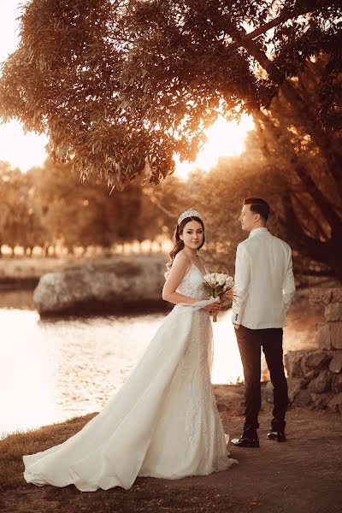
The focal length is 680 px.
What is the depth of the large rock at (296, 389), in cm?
1067.2
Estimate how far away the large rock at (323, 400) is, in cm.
1030.5
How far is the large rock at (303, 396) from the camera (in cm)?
1055.5
